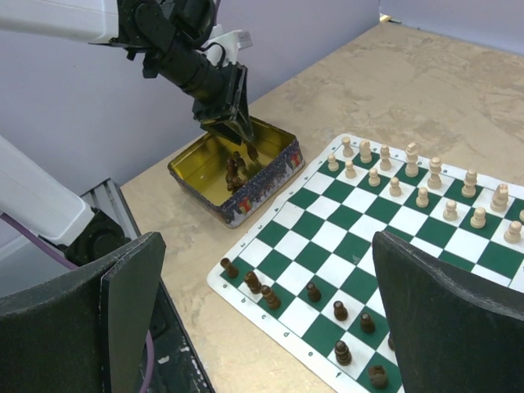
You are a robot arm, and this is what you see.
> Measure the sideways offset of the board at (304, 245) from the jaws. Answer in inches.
Right by 1.8 in
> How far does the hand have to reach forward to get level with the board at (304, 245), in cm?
17.6 cm
